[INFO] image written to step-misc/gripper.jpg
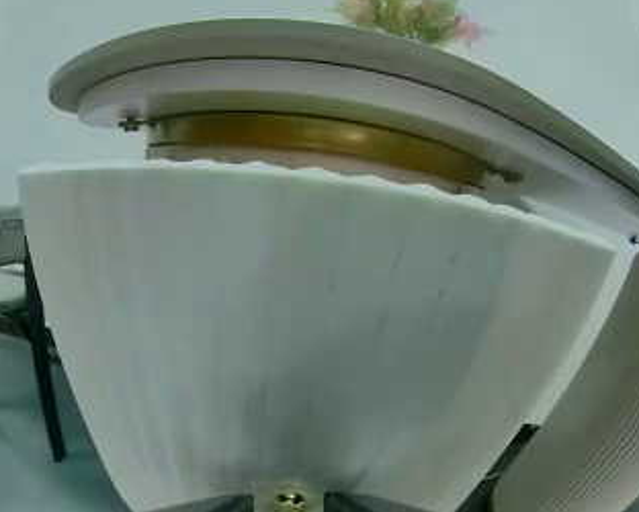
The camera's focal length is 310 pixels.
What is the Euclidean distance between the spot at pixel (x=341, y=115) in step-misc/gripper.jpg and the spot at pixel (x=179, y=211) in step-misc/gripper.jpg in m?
My estimate is 0.145 m.
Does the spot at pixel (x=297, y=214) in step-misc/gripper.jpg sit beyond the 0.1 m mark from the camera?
No
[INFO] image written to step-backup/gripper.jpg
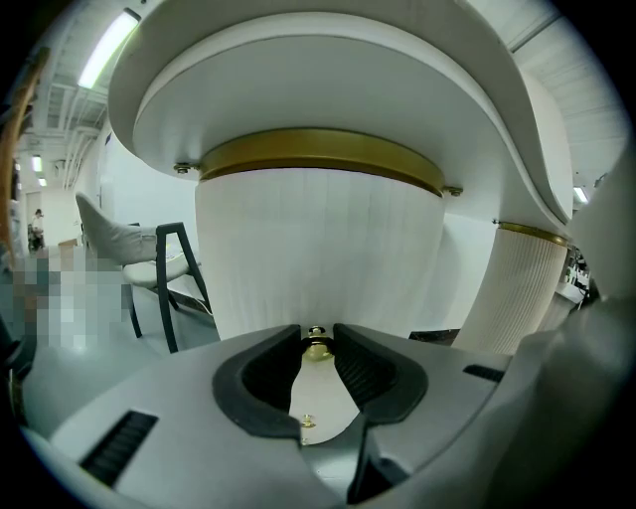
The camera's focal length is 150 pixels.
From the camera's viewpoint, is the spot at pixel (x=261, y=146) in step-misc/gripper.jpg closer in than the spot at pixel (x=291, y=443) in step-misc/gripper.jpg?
No
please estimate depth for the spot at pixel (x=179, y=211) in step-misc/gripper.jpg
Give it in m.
Roughly 0.082 m from the viewpoint.
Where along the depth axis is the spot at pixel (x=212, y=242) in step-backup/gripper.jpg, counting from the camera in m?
0.114 m or so.
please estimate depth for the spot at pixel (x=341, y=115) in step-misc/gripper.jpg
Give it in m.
Depth: 0.195 m.
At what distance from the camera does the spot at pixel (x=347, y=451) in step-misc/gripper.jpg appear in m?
Roughly 0.091 m from the viewpoint.
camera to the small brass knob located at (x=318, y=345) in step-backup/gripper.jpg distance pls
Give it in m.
0.104 m from the camera.
